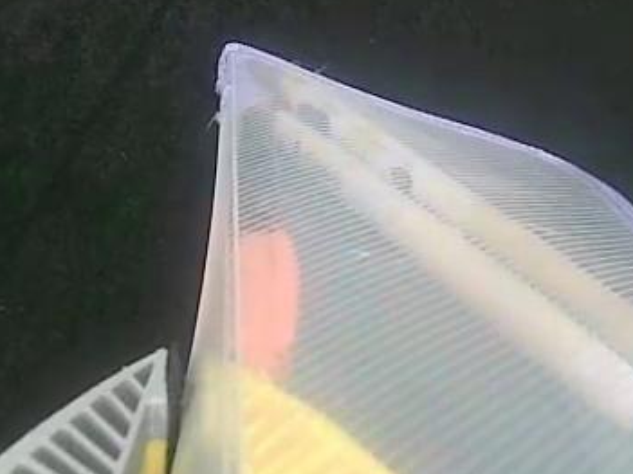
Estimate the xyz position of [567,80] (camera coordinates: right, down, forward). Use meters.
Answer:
(0.087, -0.054, 0.293)

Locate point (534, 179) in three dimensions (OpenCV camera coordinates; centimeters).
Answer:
(7.4, -1.9, 28.4)

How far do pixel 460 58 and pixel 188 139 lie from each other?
0.10 metres

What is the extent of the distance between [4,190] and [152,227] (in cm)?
4.2

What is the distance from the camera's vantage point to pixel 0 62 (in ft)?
0.75

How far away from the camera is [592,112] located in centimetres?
29.5

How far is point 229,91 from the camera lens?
0.25m

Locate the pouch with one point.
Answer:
(464, 375)

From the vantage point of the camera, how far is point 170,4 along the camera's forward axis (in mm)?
248

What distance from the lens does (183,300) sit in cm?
23.8

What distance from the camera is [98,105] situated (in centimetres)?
23.7

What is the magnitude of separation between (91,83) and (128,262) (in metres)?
0.05

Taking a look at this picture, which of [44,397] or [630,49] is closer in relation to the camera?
[44,397]

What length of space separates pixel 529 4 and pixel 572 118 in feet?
0.14

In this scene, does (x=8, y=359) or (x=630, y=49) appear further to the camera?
(x=630, y=49)

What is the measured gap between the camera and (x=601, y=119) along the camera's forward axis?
29.6 cm

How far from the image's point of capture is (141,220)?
23.5cm
